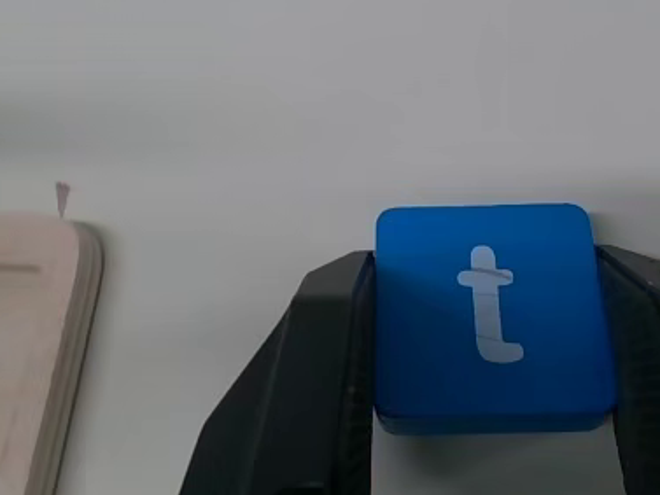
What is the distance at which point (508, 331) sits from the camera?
0.090 meters

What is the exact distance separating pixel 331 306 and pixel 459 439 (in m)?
0.039

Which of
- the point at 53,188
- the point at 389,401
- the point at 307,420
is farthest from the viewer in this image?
the point at 53,188

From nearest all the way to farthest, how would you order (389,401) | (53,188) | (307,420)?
(307,420) < (389,401) < (53,188)

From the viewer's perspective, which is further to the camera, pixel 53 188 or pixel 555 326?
pixel 53 188

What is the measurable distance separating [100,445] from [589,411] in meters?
0.073

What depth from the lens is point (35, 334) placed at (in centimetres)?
11.6

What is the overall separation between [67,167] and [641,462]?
4.16 inches

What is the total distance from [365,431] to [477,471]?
0.110ft

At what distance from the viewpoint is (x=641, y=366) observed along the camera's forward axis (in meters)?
0.075

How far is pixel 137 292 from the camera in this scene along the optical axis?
119 millimetres

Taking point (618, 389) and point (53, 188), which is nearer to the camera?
point (618, 389)

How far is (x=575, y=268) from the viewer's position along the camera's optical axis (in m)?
0.091

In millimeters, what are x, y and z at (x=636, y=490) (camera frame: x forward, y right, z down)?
(78, 36, 28)

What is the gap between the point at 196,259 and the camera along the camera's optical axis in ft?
0.389

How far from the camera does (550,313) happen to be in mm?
90

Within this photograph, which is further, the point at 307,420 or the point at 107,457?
the point at 107,457

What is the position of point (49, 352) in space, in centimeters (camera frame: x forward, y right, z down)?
(11.4, -4.3, 1.6)

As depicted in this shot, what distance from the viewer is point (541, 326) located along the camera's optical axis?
0.089 m

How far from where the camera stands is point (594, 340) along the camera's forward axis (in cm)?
8.7

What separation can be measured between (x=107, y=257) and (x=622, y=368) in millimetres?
85

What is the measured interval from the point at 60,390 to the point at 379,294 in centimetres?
5.4

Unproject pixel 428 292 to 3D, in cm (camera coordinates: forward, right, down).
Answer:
(9.4, 1.3, 0.6)
